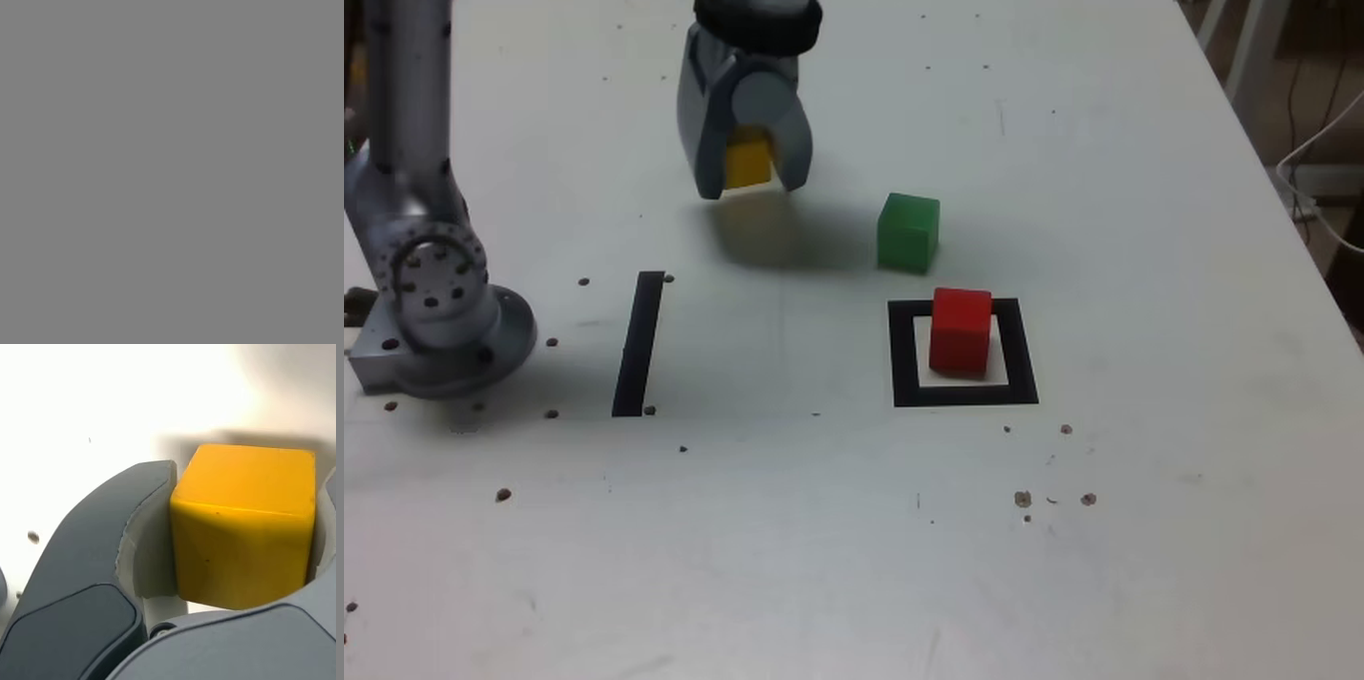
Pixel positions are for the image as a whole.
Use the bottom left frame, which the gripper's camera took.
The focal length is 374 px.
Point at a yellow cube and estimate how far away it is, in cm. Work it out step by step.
Location: (245, 522)
Opposite edges: (170, 524), (313, 530)
Size in the image = sqrt((313 - 170)**2 + (530 - 524)**2) = 143 px
Real size ~ 3.9 cm
Distance = focal length * real size / size in the image = 374 * 3.9 / 143 = 10.2 cm
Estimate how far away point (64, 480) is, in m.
0.204
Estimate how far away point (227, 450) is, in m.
0.127
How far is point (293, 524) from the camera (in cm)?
9.6
